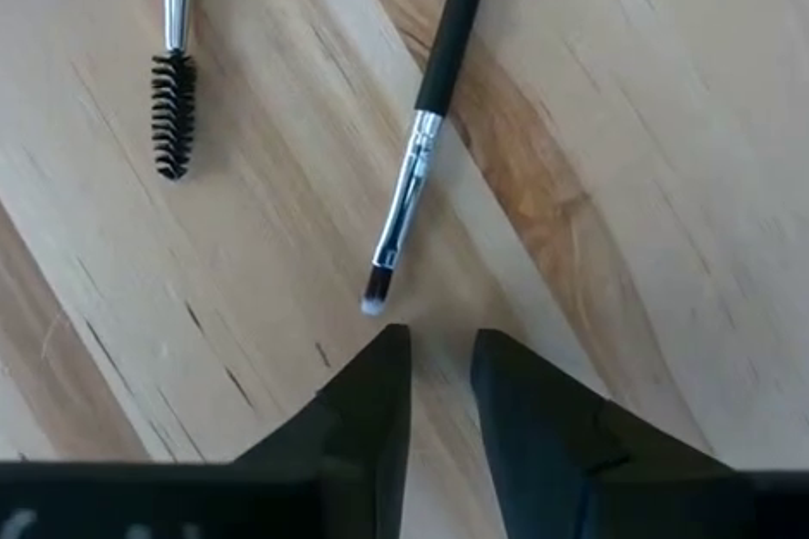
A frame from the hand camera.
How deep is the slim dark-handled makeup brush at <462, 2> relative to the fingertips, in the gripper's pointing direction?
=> 1.1 cm
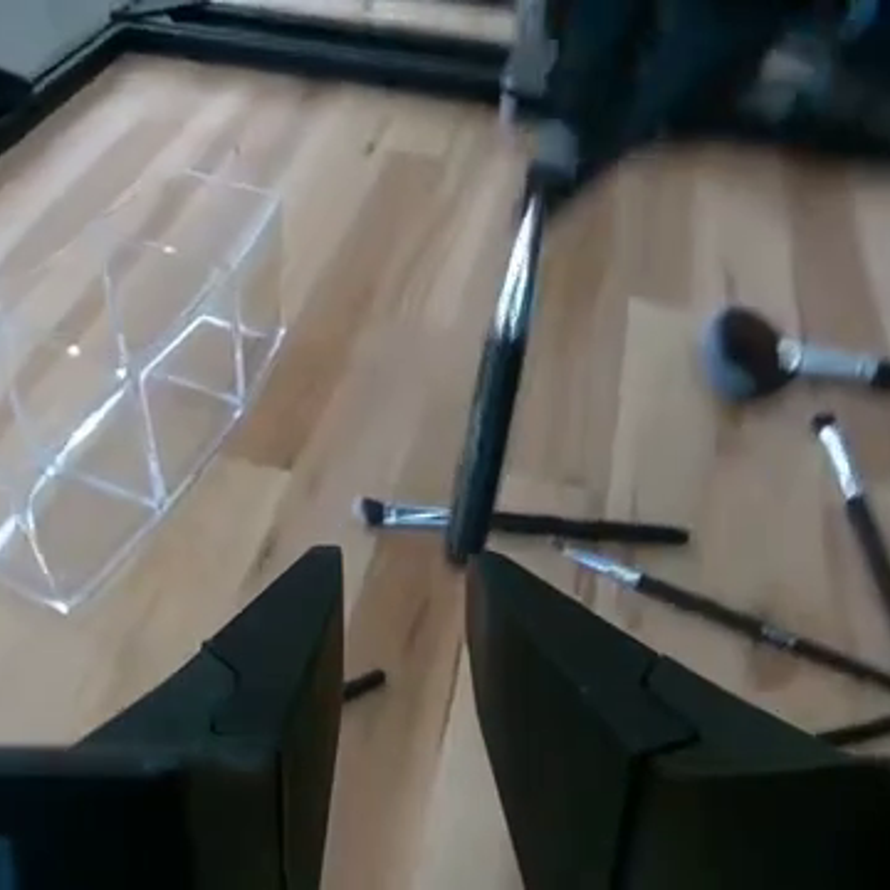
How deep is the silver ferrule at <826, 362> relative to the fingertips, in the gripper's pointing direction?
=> 28.5 cm
